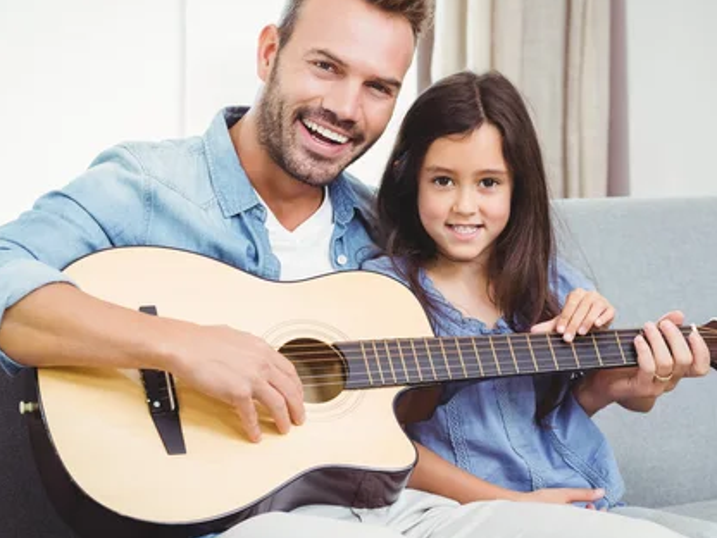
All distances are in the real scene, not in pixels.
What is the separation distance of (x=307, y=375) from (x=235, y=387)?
0.56 feet

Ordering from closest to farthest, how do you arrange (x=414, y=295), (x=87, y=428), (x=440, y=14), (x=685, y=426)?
(x=87, y=428) → (x=414, y=295) → (x=685, y=426) → (x=440, y=14)

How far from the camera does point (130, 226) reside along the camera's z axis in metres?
1.75

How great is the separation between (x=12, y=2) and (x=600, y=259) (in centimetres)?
169

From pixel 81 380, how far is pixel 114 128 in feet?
5.92

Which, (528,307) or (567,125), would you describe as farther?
(567,125)

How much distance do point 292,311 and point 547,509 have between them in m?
0.41

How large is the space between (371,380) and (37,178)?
6.00 feet

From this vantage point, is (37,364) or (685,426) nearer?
(37,364)

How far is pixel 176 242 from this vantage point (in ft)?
5.86

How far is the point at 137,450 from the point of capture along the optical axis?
1.50 m

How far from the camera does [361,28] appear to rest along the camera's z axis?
186cm

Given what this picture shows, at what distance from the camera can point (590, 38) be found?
122 inches

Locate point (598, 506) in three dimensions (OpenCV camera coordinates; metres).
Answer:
(0.34, 0.34, 1.83)

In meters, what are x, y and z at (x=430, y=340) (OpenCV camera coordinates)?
(0.09, 0.09, 1.69)

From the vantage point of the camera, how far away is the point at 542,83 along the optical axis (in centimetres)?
310

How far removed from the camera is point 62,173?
3250 millimetres

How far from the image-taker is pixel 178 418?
1.55 meters

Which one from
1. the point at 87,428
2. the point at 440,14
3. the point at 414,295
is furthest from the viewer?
the point at 440,14

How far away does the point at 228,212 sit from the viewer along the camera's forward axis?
1829 mm

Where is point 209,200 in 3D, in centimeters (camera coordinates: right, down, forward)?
(-21, -10, 183)

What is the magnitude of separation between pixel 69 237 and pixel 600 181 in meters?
1.76

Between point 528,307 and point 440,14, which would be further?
point 440,14
